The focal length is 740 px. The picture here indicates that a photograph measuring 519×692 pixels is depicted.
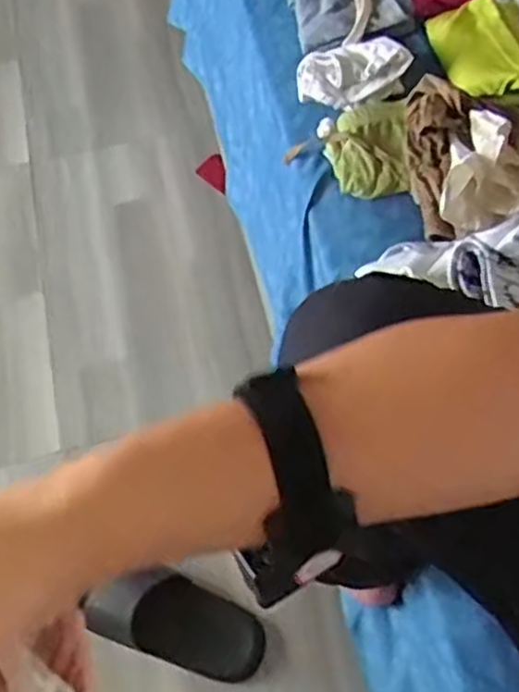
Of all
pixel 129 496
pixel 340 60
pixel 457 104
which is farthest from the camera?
pixel 340 60

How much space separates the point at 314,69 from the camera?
0.79 meters

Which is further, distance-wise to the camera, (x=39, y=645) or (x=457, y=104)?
(x=457, y=104)

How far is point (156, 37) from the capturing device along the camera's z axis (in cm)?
157.9

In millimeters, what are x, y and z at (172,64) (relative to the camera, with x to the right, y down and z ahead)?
(-177, -574, 1467)

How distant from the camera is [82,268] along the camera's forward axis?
4.180ft

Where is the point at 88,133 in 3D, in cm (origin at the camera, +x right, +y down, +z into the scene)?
(-33.2, -41.3, 141.0)

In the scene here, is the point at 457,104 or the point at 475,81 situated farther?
the point at 475,81

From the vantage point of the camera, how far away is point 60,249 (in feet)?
4.25

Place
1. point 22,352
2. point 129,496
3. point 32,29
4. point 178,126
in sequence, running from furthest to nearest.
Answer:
1. point 32,29
2. point 178,126
3. point 22,352
4. point 129,496

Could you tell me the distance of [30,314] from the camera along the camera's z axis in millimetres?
1261

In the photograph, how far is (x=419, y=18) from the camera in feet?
2.71

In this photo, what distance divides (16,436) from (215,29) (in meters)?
0.69

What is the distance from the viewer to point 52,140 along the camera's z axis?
1.41 metres

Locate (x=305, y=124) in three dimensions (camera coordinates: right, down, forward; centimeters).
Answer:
(5.2, -25.0, 81.4)

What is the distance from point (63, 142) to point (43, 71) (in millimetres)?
212

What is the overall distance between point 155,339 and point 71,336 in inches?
5.66

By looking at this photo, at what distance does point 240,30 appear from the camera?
91.6 cm

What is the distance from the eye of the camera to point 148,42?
158.2cm

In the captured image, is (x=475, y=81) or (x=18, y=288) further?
(x=18, y=288)

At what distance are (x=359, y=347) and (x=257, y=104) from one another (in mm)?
676

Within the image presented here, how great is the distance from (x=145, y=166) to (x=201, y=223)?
6.53 inches

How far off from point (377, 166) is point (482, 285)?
17.8cm
